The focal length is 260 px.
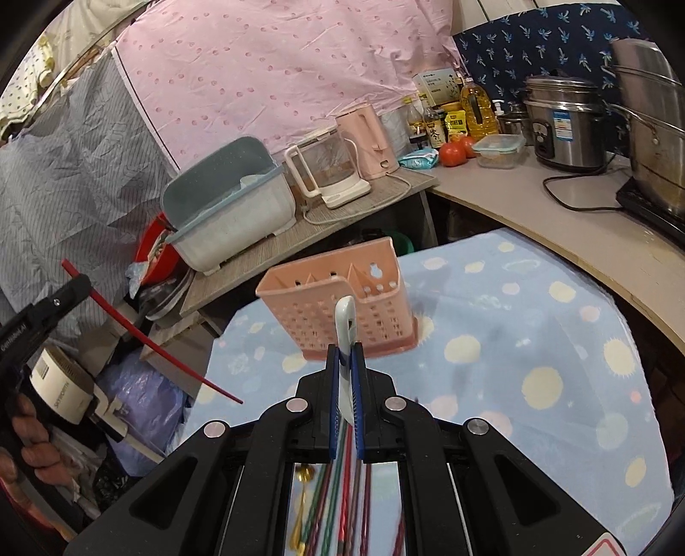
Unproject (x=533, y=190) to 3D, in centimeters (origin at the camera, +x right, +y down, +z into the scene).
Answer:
(43.6, -22.6, 47.0)

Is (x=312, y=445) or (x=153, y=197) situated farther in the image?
(x=153, y=197)

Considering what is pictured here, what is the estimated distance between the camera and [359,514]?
202 mm

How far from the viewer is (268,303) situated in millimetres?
352

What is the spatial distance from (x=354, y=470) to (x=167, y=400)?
97.0cm

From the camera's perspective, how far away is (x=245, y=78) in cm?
65.2

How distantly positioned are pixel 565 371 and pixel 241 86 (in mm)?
1095

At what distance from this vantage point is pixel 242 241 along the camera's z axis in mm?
716

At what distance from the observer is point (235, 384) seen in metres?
0.430

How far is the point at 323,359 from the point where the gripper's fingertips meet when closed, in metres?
0.289

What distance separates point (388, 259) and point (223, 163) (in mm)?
714

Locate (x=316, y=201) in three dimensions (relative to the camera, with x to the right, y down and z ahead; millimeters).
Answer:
(-90, -274, 811)

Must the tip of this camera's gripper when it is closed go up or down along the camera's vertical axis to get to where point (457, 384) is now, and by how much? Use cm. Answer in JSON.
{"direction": "down", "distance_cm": 7.9}

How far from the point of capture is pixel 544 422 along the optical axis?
19.4 cm

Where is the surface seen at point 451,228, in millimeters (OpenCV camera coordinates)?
(364, -202, 837)

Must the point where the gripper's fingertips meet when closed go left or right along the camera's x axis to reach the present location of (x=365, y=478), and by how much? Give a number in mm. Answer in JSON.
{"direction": "right", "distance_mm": 22}

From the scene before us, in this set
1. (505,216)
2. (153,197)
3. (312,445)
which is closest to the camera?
(312,445)

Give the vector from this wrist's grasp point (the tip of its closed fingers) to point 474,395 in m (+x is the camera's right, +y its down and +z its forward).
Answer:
(0.149, 0.087, 0.133)

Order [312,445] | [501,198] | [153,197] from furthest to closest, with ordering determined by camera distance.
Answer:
[153,197], [501,198], [312,445]

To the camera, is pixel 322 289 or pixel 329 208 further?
pixel 329 208

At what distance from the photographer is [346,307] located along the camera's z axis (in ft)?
0.386

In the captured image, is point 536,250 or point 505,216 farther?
point 505,216

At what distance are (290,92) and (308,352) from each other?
2.826 feet

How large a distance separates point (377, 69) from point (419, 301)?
94.1 centimetres

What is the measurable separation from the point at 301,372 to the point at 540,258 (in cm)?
44.9

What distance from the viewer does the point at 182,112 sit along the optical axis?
645 mm

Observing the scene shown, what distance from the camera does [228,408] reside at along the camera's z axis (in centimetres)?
39.0
